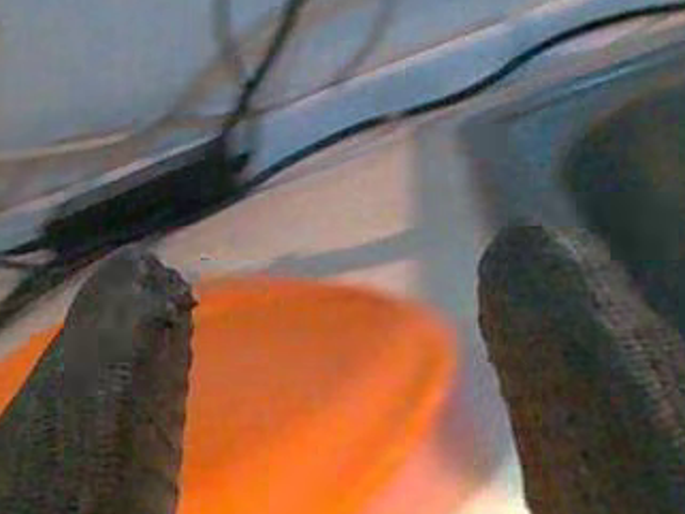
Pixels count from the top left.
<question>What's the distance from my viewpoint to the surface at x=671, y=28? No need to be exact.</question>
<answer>52 cm</answer>
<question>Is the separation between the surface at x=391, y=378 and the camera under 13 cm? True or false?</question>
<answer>false</answer>
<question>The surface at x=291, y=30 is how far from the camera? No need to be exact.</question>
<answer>55 cm</answer>
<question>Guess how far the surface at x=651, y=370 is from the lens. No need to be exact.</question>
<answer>7 cm</answer>
